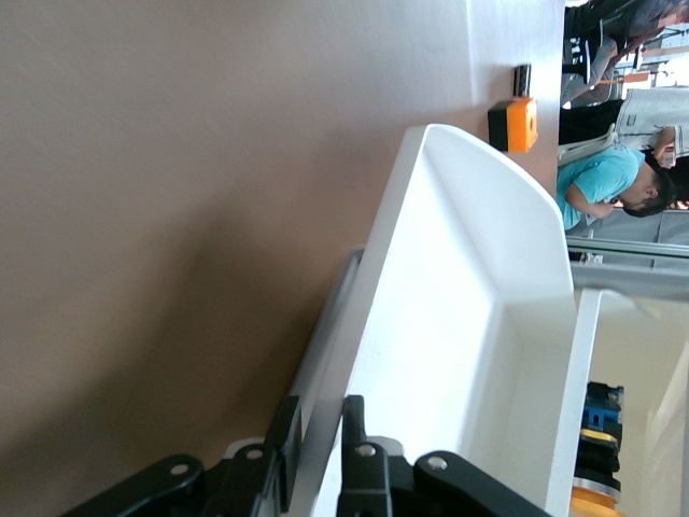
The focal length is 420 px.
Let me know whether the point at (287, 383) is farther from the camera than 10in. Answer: yep
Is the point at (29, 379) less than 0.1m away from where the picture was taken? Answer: nope
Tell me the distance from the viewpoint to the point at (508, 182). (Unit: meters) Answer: approximately 0.245m
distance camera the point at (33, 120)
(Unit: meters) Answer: approximately 0.190m
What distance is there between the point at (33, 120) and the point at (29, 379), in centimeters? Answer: approximately 12.3cm
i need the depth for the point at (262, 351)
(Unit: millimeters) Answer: approximately 331mm
